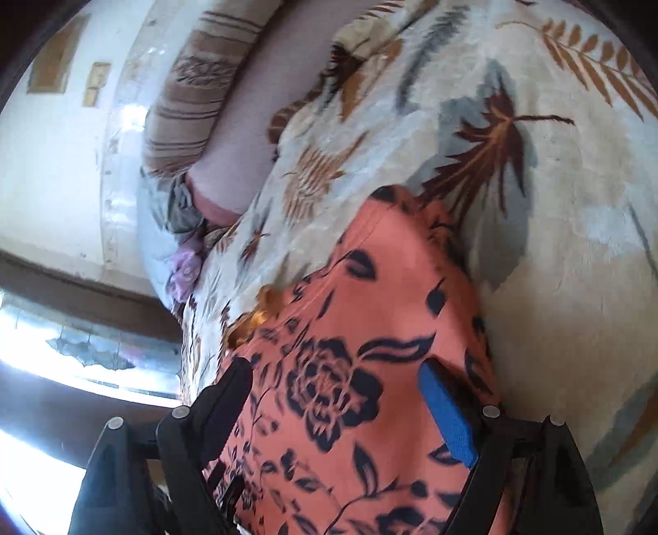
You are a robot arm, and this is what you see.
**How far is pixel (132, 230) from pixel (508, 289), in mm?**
I'd say 1311 mm.

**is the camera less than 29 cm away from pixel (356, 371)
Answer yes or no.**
yes

